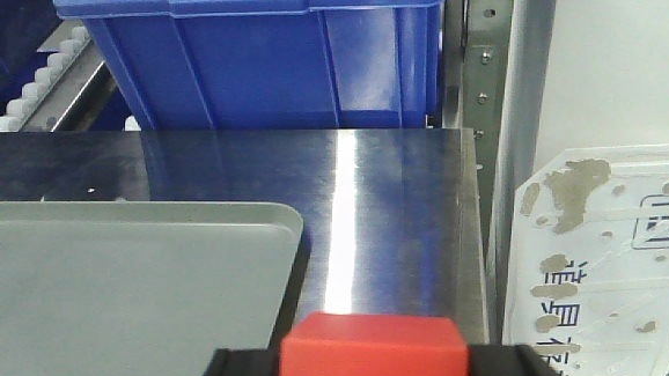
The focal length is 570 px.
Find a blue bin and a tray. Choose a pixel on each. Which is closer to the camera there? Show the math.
Blue bin: at (294, 50), depth: about 52.6 cm
Tray: at (122, 295), depth: about 40.1 cm
Comparison: 40.1 < 52.6
Answer: tray
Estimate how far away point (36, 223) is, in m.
0.483
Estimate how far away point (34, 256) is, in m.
0.445
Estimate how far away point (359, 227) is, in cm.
45.3
